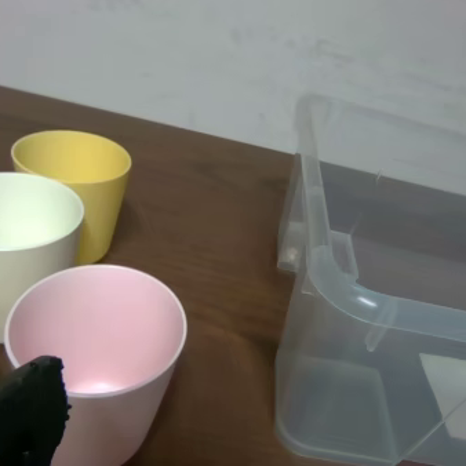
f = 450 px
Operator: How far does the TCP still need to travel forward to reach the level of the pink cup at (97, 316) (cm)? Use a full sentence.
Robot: The forward offset of the pink cup at (97, 316) from the gripper's fingertips along the tool axis is 12 centimetres.
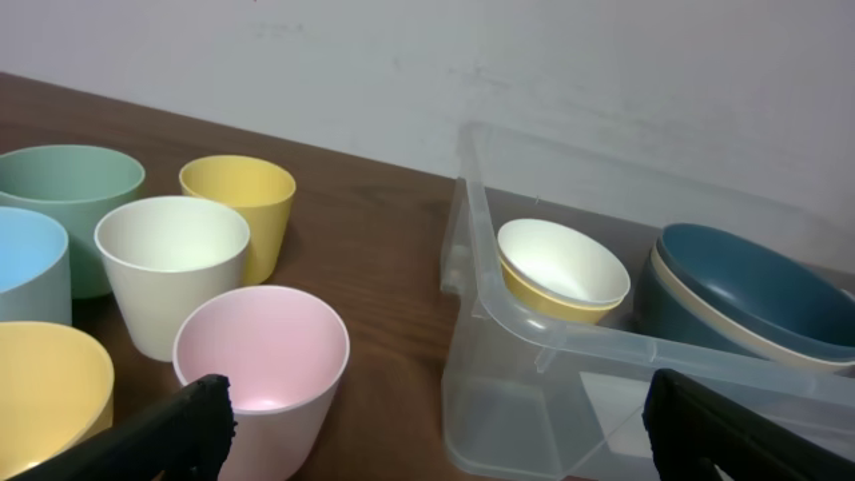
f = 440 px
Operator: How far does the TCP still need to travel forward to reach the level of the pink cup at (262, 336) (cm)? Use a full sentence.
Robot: The forward offset of the pink cup at (262, 336) from the gripper's fingertips along the tool axis is 12 centimetres.
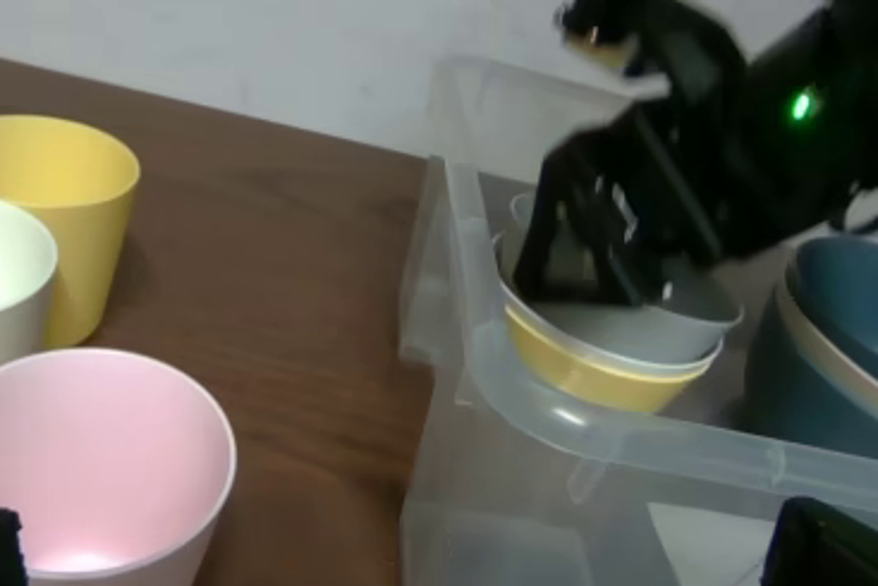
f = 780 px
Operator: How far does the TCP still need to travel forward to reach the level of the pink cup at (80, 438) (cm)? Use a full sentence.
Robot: The forward offset of the pink cup at (80, 438) from the gripper's fingertips along the tool axis is 12 centimetres.
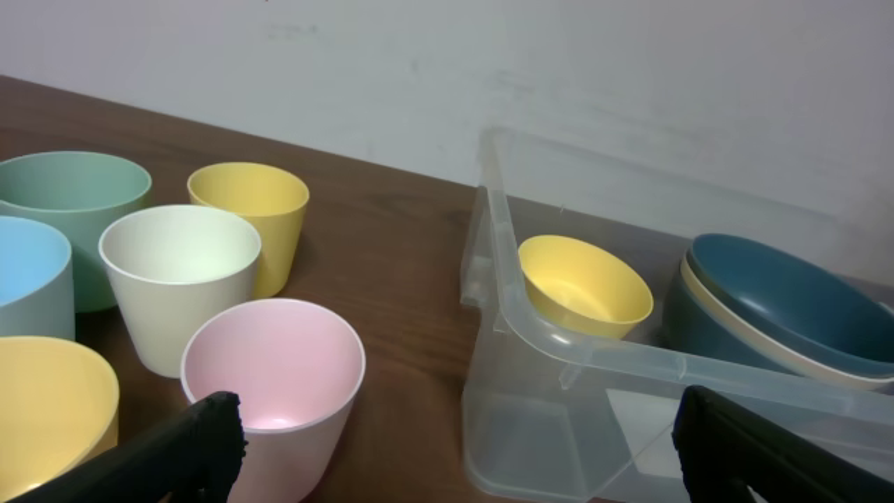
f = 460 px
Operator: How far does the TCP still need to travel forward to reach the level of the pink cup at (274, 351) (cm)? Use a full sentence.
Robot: The forward offset of the pink cup at (274, 351) from the gripper's fingertips along the tool axis is 12 centimetres.
